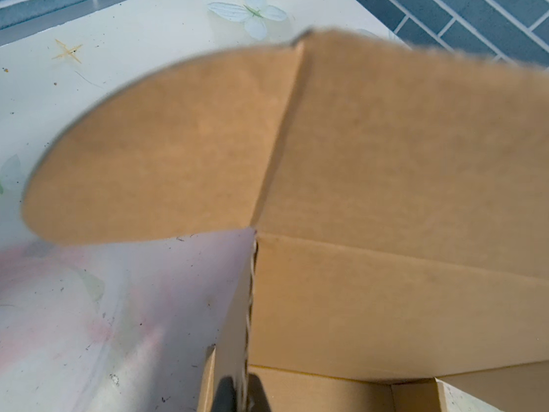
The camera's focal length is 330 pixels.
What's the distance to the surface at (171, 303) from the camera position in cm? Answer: Around 25.4 centimeters.
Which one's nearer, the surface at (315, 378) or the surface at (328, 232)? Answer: I'd say the surface at (328, 232).
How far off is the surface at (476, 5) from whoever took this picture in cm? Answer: About 54.6 centimeters.
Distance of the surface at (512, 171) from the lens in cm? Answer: Roughly 5.7 centimeters from the viewpoint.
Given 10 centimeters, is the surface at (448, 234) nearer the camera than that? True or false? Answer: True
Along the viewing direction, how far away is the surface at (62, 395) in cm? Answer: The camera is 20.5 centimeters from the surface at (62, 395).
